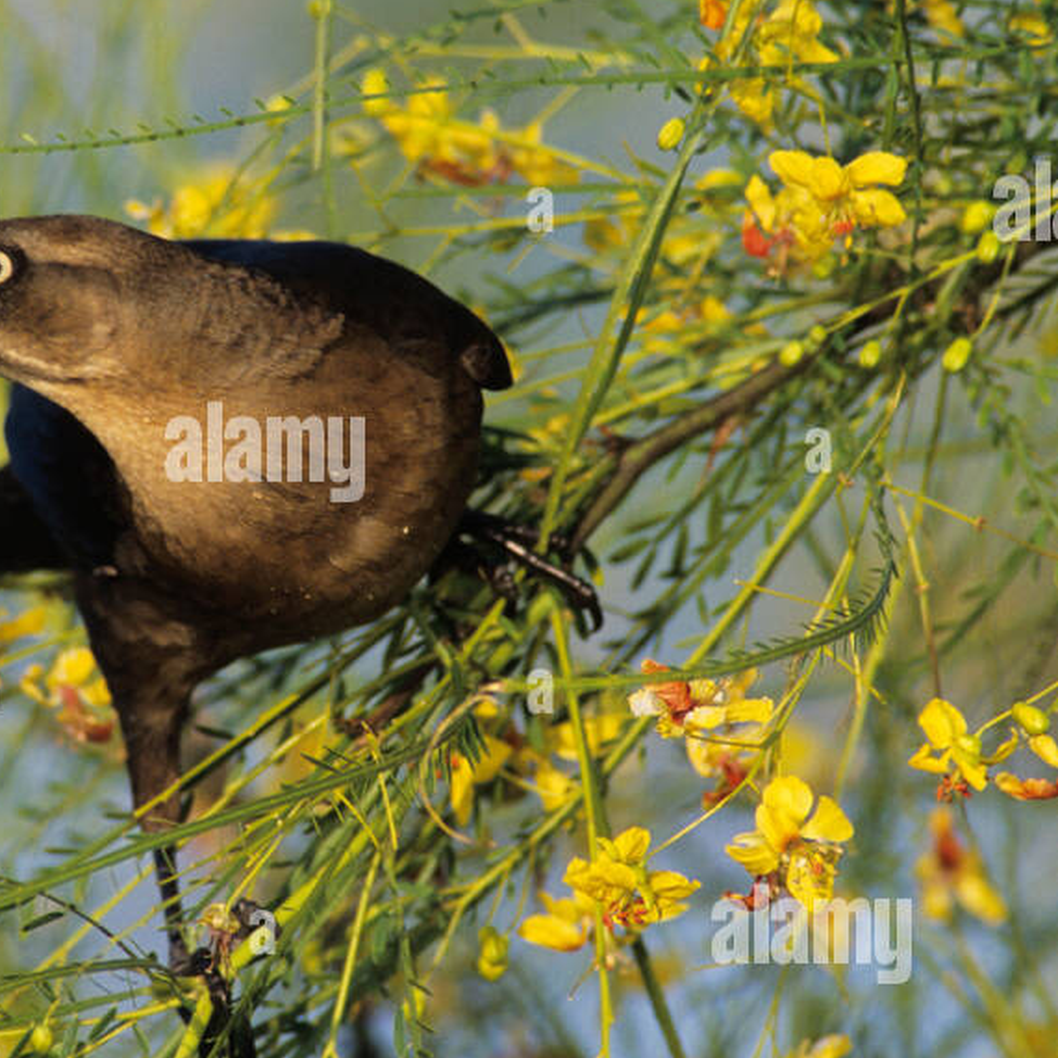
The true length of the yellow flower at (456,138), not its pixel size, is 3.6 centimetres.
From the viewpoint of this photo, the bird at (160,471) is 64.1 centimetres away.
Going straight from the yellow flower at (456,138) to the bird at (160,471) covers 9.2 centimetres.
